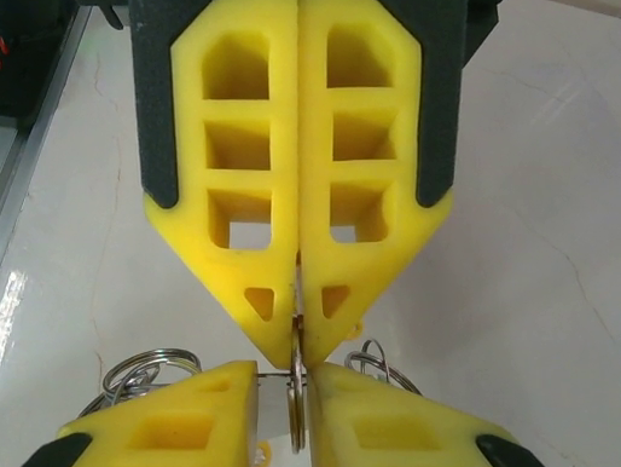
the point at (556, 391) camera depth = 33 cm
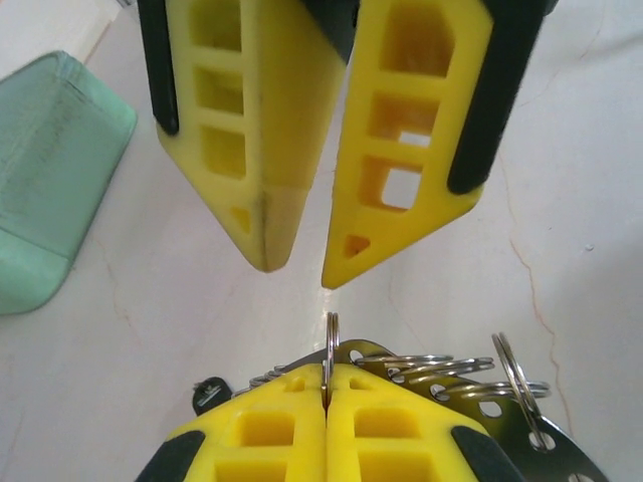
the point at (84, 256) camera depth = 36 cm
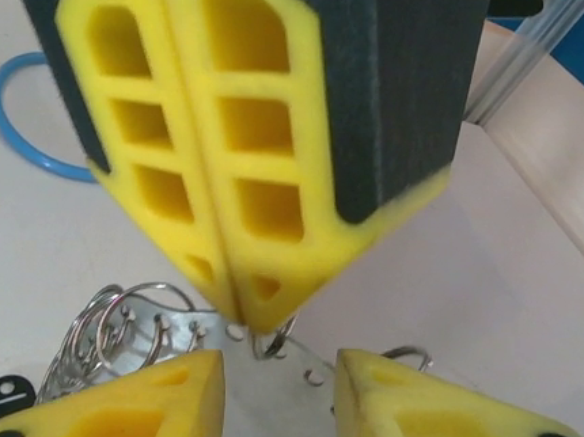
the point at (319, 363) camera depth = 35 cm
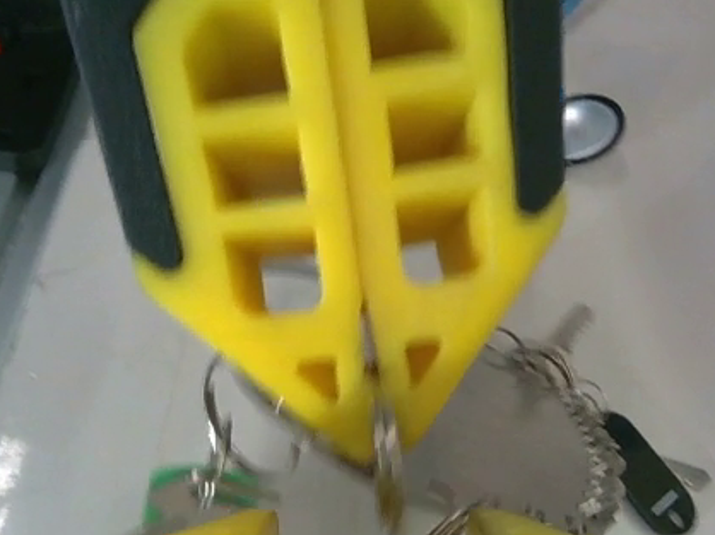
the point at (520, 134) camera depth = 8 cm
